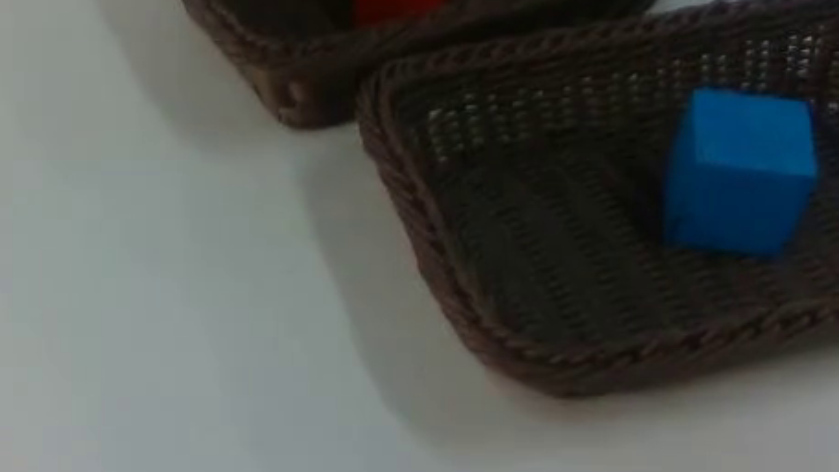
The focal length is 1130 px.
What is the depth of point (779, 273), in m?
0.502
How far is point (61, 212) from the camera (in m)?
0.547
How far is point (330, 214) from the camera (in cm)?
54.5
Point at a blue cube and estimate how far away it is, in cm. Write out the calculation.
Pixel: (742, 172)
Edges: (731, 251), (752, 95)
Size in pixels = √((752 - 731)² + (251 - 95)²) = 157 px
Real size ≈ 6.8 cm
Distance from the camera = focal length × real size / size in pixels = 1130 × 6.8 / 157 = 48.9 cm
